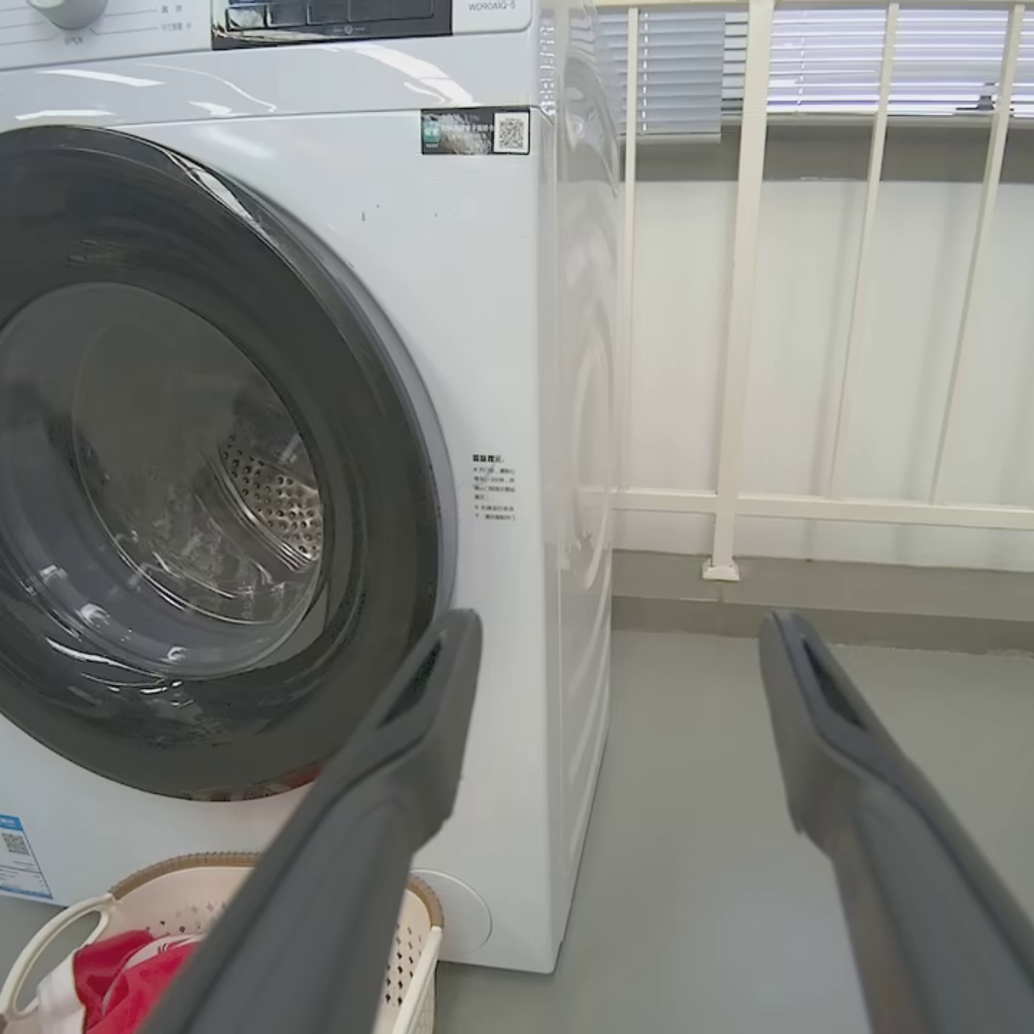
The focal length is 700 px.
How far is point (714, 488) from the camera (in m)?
1.499
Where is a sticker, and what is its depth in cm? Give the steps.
Pixel: (461, 131)
Edges: (421, 131), (529, 131)
Size in pixels = 529 - 421 = 108 px
True size ~ 6.6 cm
Distance = focal length * true size / size in pixels = 700 * 6.6 / 108 = 42.8 cm
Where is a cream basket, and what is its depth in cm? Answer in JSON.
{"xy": [168, 899], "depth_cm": 63.0}
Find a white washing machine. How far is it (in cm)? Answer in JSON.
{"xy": [193, 239], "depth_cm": 42.7}
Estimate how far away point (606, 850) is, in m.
0.849
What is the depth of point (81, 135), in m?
0.408
